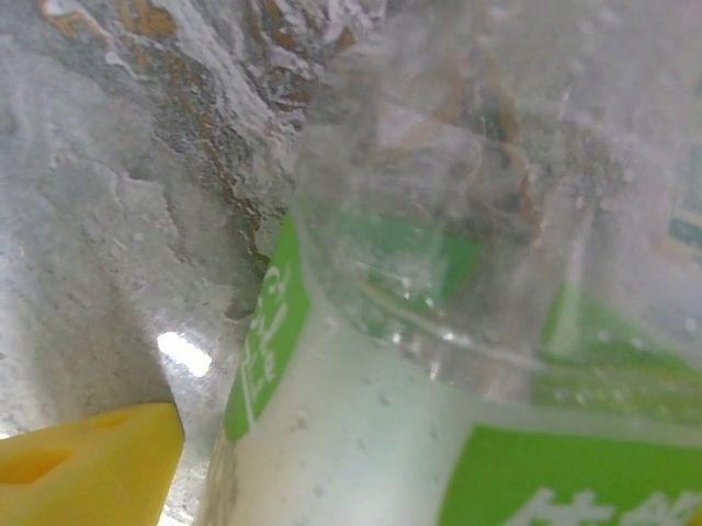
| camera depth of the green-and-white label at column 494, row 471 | 4.5 cm. |
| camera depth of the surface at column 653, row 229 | 10.1 cm. |
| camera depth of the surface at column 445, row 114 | 7.8 cm. |
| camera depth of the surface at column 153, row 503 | 8.3 cm. |
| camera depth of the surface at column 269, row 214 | 7.8 cm. |
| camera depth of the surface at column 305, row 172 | 7.7 cm. |
